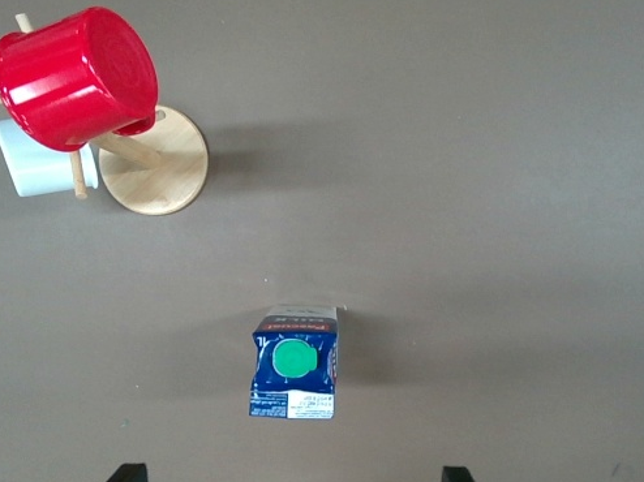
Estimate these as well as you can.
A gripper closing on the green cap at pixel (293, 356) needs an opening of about 3.7 centimeters.
